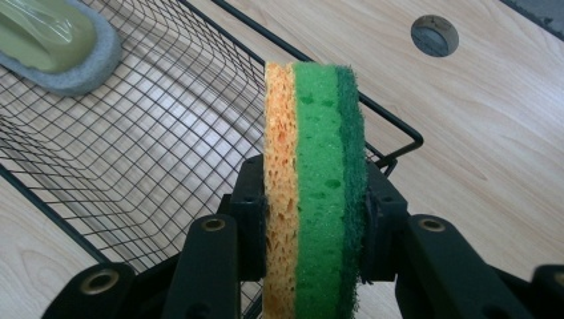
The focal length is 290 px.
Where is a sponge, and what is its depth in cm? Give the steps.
Location: (314, 129)
Opposite edges: (264, 189), (363, 190)
Apparent size = √((363 − 264)² + (190 − 189)²) = 99 px
Real size ≈ 2.7 cm
Distance = focal length × real size / apparent size = 290 × 2.7 / 99 = 7.9 cm
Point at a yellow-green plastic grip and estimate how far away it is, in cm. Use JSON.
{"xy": [48, 32], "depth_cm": 21.3}
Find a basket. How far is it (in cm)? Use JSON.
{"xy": [123, 156], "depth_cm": 23.9}
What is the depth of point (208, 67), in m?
0.261
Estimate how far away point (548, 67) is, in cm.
28.6
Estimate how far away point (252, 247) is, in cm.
7.8
